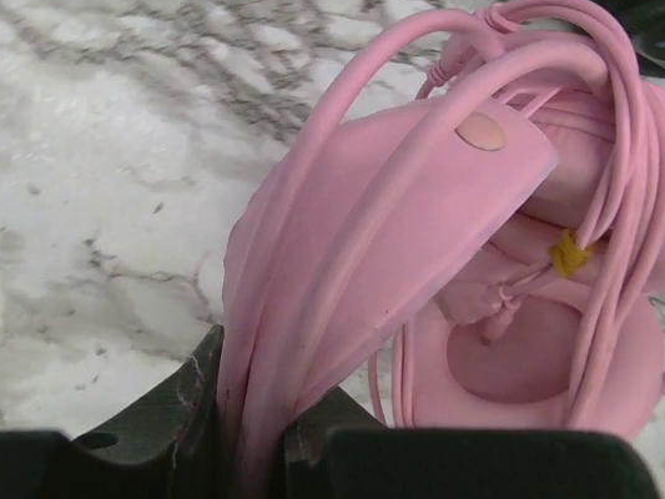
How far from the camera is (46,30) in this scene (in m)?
0.227

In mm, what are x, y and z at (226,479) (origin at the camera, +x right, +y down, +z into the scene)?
(-19, 42, 95)

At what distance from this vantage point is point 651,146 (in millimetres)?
147

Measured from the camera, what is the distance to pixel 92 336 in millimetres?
251

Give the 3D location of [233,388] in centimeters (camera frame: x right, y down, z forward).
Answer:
(-1.7, 2.4, 9.3)

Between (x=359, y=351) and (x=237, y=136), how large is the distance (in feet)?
0.640

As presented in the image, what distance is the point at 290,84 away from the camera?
0.270m

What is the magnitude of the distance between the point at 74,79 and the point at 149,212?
68mm

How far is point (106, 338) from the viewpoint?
253 mm

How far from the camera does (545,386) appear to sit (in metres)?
0.191

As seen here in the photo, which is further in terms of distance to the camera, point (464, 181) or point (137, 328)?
point (137, 328)

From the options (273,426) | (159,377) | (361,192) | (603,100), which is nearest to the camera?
(273,426)

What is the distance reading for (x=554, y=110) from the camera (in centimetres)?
15.1

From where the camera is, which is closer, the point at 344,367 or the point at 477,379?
the point at 344,367

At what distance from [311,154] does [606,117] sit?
9.0 centimetres

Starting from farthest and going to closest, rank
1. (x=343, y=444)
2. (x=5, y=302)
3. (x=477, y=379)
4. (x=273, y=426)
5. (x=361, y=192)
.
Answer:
(x=5, y=302) → (x=477, y=379) → (x=361, y=192) → (x=273, y=426) → (x=343, y=444)

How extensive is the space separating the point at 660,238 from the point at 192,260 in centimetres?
19.3

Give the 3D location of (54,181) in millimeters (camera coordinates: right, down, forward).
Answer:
(-127, -31, 236)

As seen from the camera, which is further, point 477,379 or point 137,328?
point 137,328

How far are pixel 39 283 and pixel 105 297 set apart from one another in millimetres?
30

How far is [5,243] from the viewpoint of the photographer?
0.760 feet

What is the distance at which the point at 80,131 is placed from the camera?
23.7cm
